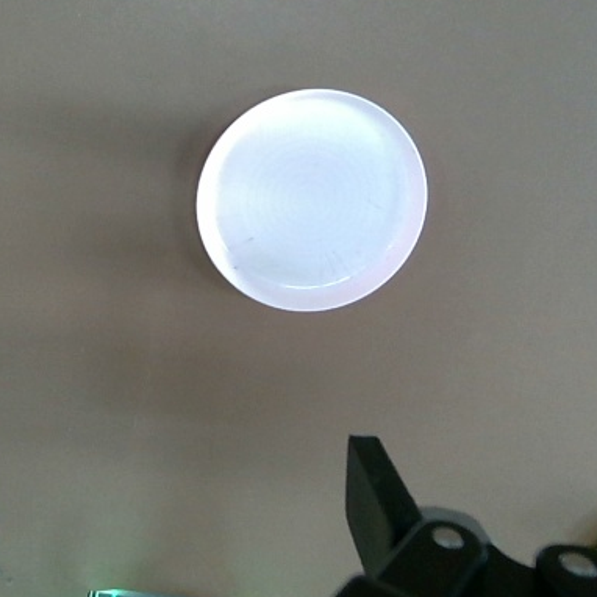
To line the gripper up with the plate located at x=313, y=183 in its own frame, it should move 9 cm to the right and 6 cm up.
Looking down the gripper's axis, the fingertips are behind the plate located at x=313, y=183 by 34 cm.
